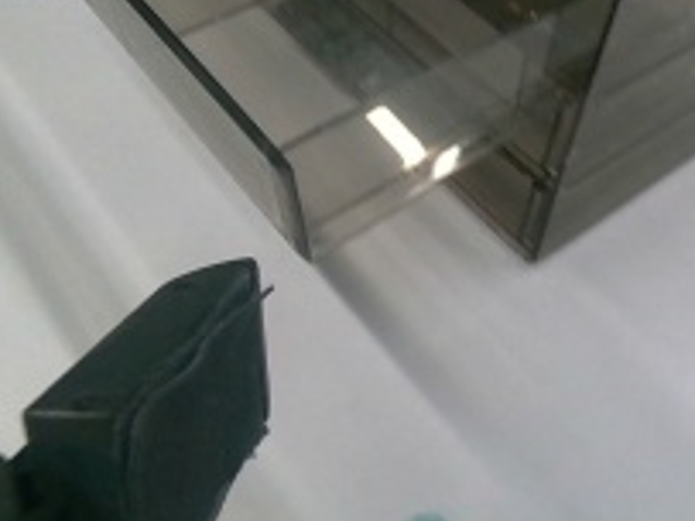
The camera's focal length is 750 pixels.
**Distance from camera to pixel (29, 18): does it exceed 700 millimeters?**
No

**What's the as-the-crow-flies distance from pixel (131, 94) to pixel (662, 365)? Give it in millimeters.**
The distance is about 208 millimeters.

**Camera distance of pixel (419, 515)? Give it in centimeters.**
It's roughly 18.8 centimeters from the lens.

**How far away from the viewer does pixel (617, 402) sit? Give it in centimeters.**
It's 20.7 centimeters away.

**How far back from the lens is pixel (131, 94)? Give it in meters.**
Estimated at 0.286 meters.

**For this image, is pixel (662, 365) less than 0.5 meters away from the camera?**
Yes

